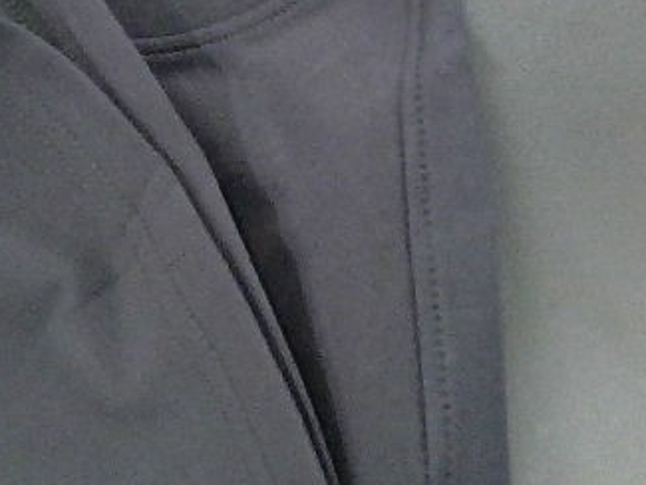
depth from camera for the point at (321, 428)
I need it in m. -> The point at (321, 428) sits about 0.203 m away.
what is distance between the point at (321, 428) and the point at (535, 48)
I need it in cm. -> approx 10.3 cm
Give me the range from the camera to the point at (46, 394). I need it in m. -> I'd say 0.223 m.
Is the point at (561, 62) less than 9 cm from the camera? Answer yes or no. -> No
